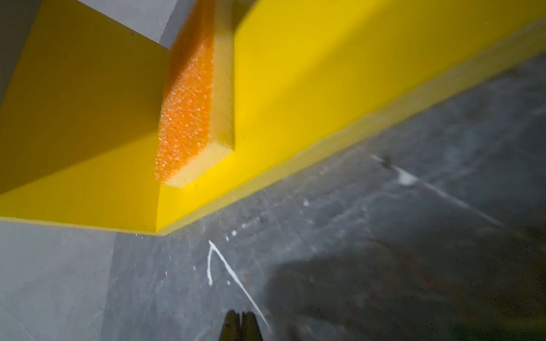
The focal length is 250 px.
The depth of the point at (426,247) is 7.0 cm.
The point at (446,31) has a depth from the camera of 6.9 cm.
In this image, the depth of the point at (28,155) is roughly 15.5 cm.
